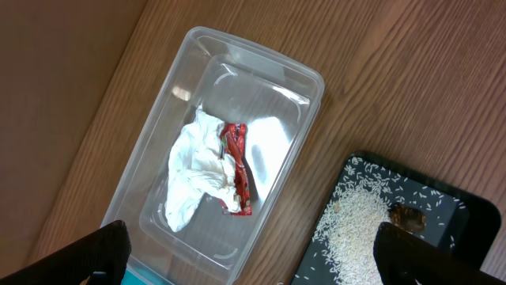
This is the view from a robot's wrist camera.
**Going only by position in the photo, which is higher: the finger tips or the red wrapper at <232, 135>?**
the red wrapper at <232, 135>

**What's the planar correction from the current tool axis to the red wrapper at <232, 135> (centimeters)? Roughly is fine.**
left: 3 cm, down: 8 cm

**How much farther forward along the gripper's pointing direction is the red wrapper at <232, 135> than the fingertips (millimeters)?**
285 mm

